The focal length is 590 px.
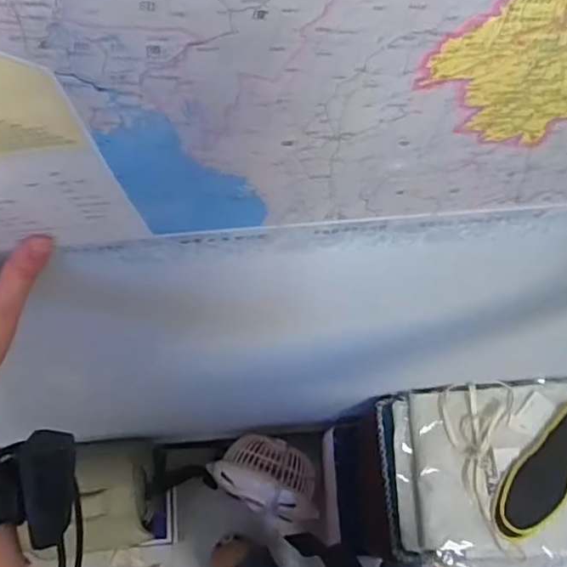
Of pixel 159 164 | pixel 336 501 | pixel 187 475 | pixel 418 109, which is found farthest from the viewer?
pixel 187 475

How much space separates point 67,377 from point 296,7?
65.3 cm

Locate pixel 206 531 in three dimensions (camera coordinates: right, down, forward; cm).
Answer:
(-17.3, 56.1, 134.4)

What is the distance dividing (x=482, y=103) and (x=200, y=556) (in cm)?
132.6

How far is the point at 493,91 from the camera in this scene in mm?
246

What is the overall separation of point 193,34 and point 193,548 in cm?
134.5

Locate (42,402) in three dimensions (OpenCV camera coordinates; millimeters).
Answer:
(-305, 150, 754)

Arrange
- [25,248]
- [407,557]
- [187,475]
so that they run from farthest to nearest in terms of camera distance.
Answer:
1. [187,475]
2. [407,557]
3. [25,248]

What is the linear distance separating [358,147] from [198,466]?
1169mm

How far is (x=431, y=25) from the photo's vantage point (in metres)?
0.211

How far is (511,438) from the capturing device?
0.916 meters

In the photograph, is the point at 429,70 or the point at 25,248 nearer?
the point at 429,70

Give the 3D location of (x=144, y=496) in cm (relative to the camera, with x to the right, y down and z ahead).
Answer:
(-27.7, 42.3, 118.5)

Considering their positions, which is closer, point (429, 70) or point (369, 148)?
point (429, 70)

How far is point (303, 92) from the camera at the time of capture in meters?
0.240

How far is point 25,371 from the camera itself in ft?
2.364

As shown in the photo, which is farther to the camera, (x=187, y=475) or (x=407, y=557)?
(x=187, y=475)

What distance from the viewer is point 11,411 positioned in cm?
73.7

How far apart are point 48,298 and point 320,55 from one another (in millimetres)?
543

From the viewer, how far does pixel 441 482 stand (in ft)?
2.954

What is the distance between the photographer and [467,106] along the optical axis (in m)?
0.255

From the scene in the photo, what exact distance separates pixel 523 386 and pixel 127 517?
784 millimetres

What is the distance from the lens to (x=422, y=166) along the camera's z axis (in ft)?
0.995
